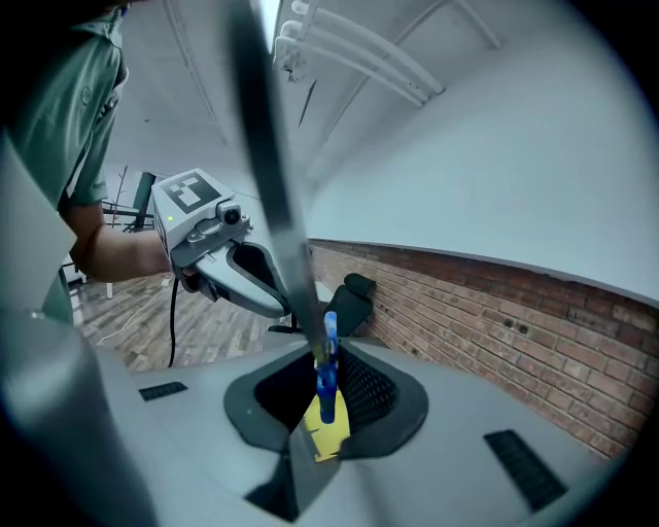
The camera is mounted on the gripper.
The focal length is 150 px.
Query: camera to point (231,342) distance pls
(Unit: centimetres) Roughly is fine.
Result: 145
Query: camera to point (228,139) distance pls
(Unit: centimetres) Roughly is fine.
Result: 296
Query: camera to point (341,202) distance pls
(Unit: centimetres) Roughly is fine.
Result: 211
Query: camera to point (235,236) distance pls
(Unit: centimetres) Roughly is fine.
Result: 17
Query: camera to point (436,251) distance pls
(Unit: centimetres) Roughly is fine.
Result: 73
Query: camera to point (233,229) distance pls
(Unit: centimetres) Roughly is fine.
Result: 16
